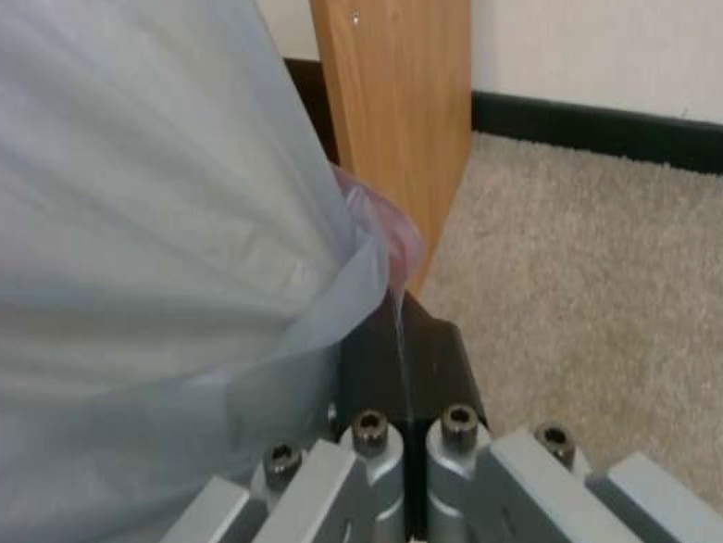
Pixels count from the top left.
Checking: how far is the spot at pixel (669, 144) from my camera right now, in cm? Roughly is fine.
Its depth is about 63 centimeters.
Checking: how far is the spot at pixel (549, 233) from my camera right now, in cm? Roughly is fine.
Its depth is about 60 centimeters.
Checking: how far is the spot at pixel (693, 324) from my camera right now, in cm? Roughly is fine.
Its depth is about 50 centimeters.
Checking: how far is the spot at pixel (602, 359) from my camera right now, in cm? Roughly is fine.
Its depth is about 49 centimeters.
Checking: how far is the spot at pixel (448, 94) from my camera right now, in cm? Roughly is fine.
Its depth is about 55 centimeters.
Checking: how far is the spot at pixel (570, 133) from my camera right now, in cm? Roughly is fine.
Its depth is about 68 centimeters.
